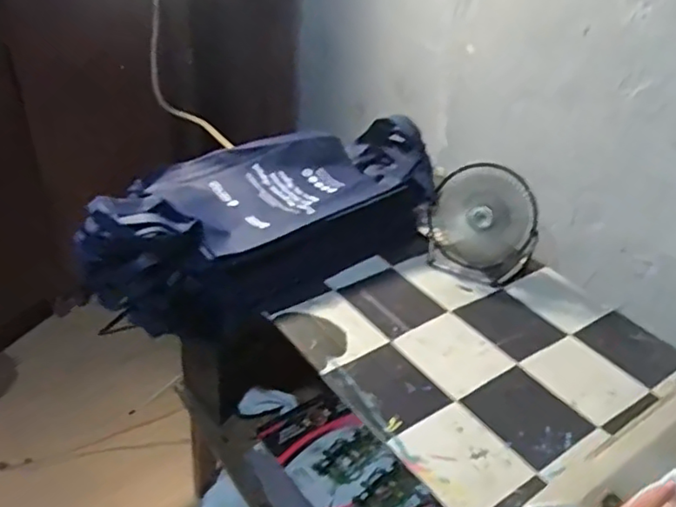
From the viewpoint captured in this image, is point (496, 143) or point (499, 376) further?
point (496, 143)

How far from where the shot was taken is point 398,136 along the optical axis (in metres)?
1.287

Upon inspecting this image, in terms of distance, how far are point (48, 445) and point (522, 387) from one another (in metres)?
1.306

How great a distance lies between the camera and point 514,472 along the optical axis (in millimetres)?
756

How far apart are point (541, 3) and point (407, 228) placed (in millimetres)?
472

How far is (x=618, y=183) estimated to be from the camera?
3.638ft

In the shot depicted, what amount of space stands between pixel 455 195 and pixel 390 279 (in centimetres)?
19.6

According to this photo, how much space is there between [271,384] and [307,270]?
38.8 centimetres

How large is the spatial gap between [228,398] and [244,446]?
0.110 meters

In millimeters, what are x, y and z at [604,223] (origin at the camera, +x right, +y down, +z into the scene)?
(487, -56, 1155)

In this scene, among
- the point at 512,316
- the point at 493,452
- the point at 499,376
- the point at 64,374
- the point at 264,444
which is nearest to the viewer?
the point at 493,452

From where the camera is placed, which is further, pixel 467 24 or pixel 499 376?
pixel 467 24

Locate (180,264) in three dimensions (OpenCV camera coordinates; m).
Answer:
(-0.246, 0.018, 0.966)

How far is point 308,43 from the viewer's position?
60.39 inches

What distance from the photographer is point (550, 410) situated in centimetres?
85.3

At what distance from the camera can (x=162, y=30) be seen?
1.427 meters

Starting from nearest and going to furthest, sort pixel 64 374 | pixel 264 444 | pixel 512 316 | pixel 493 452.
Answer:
pixel 493 452
pixel 512 316
pixel 264 444
pixel 64 374

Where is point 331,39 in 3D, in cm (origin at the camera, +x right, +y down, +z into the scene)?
(-1.5, -50.3, 147.5)

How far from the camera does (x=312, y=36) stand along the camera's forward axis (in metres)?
1.497

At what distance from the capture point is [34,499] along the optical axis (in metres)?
1.569

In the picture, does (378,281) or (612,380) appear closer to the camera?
(612,380)

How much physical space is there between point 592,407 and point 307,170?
26.23 inches

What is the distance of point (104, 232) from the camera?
914 millimetres
